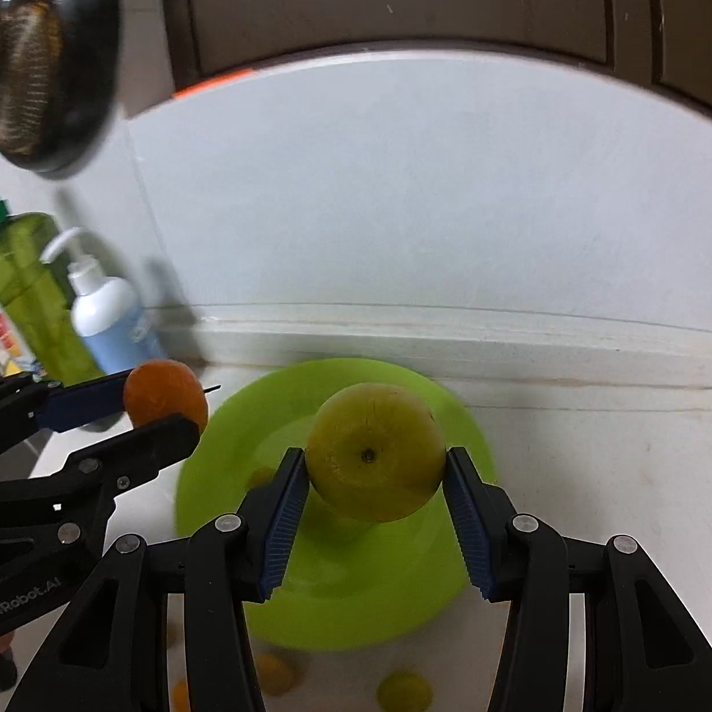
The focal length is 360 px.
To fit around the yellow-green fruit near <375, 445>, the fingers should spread 4.4cm.
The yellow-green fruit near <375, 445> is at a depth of 10.3cm.
